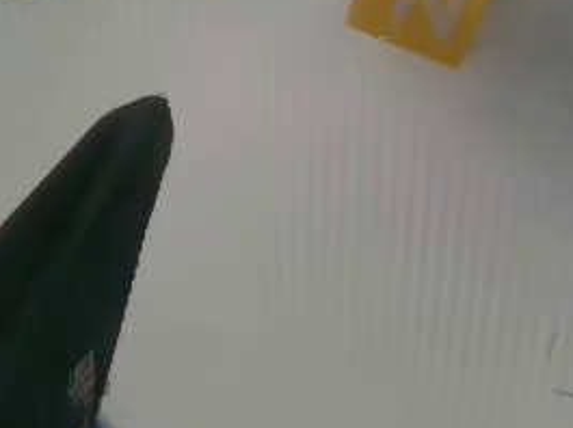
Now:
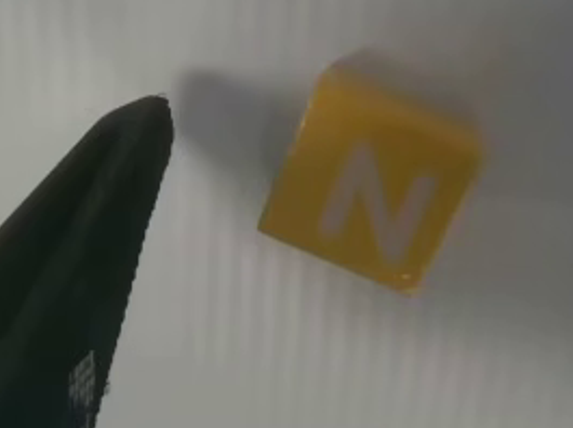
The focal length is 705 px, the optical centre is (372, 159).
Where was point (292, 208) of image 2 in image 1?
[369, 7]
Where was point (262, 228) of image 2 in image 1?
[349, 22]
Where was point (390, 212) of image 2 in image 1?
[440, 5]
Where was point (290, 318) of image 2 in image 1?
[371, 111]
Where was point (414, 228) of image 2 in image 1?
[458, 16]
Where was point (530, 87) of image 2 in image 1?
out of view
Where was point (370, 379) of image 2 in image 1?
[433, 157]
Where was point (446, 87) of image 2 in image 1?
out of view
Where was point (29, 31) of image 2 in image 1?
out of view
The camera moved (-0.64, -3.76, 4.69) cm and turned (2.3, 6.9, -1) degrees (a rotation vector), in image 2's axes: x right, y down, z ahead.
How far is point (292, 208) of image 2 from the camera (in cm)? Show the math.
Same point in image 1: (369, 7)
Lens distortion: small
With the camera's turn undone = (369, 7) rotated by (-2.3, -6.9, 1) degrees = (286, 35)
Shift in y = 35 - 208 = -173 px
Pixels from centre = 35 - 159 = -124 px
Depth = (focal length × move down - pixels from centre × move ahead) / shift = (705 × (-3.76) - (-124) × 4.69) / (-173) = (-2650.8 - (-581.56)) / (-173) = -2069.24 / (-173) = 12.0 cm
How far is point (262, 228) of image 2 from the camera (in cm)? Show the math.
Same point in image 1: (349, 22)
Lens distortion: small
With the camera's turn undone = (349, 22) rotated by (-2.3, -6.9, 1) degrees = (266, 49)
Shift in y = 49 - 228 = -179 px
Pixels from centre = 49 - 159 = -110 px
Depth = (focal length × move down - pixels from centre × move ahead) / shift = (705 × (-3.76) - (-110) × 4.69) / (-179) = (-2650.8 - (-515.9)) / (-179) = -2134.9 / (-179) = 11.9 cm
